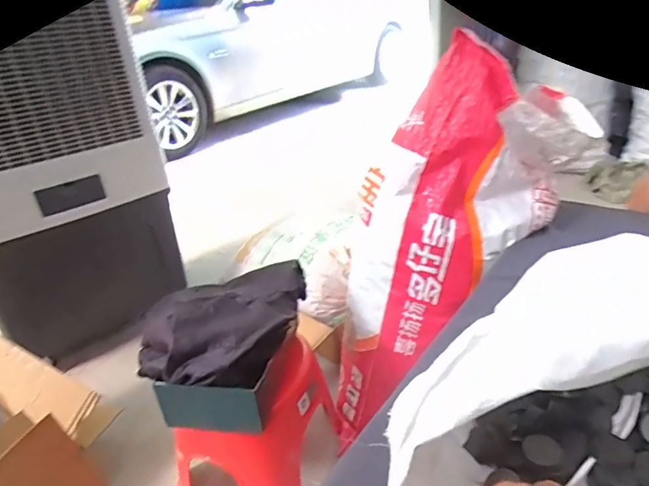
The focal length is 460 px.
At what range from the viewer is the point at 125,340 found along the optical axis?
4.873 ft

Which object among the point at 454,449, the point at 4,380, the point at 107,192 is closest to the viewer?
the point at 454,449

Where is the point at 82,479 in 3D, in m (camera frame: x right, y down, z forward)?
(-0.527, 0.516, 0.992)

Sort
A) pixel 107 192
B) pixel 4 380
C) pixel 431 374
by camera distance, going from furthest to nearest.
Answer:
pixel 107 192 → pixel 4 380 → pixel 431 374

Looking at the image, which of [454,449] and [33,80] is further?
[33,80]

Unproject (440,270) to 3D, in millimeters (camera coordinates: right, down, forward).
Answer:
(219, 51, 859)

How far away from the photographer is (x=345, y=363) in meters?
1.096

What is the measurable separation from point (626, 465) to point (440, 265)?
473 mm

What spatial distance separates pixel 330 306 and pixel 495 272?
61.0cm

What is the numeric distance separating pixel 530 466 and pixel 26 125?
1.166 metres

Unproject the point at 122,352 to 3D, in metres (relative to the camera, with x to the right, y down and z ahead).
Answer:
(-0.655, 0.356, 1.477)

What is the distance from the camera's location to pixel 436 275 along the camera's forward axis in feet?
2.845

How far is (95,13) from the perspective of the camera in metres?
1.108

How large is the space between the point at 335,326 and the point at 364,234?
0.455m

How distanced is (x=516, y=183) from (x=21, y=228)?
4.029 ft

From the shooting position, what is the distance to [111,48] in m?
1.099

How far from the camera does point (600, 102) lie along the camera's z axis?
229.0 centimetres

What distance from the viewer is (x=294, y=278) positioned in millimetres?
960

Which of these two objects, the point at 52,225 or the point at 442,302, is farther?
the point at 52,225

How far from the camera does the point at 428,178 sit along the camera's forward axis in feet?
2.711

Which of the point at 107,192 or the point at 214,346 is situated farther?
the point at 107,192

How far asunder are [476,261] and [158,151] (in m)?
0.953

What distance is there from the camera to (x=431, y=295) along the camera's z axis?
88.7 centimetres
